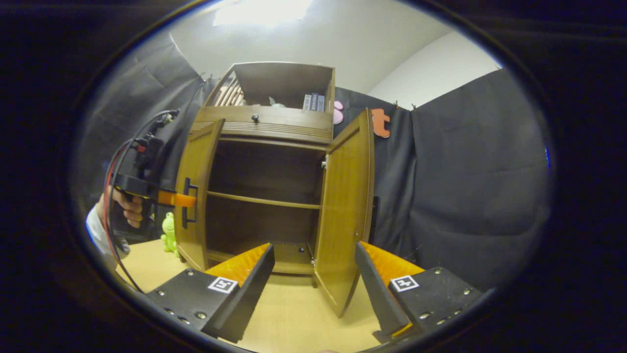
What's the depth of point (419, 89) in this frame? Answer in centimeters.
It's about 111.0 cm away.
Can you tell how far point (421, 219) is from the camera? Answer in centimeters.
I'd say 83.4 cm.
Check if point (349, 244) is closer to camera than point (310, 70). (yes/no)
Yes.
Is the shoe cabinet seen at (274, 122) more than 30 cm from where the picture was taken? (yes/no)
Yes.
